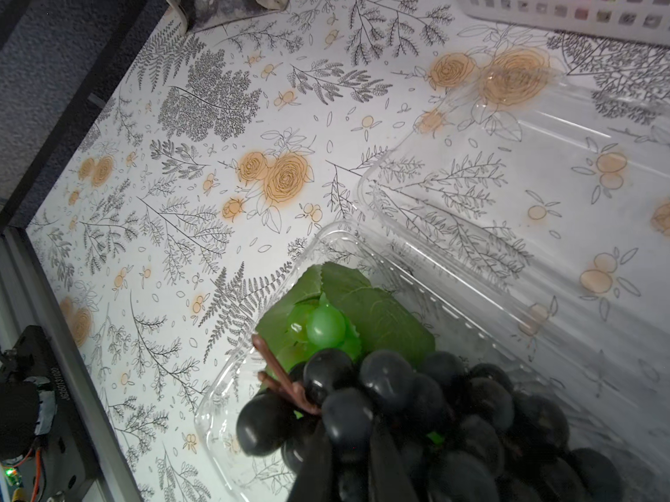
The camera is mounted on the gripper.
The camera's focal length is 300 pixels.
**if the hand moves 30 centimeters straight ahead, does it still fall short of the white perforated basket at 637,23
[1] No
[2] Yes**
1

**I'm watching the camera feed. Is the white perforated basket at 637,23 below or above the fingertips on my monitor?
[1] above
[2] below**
1

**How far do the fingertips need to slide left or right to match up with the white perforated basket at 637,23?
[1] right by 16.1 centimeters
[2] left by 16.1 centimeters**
1

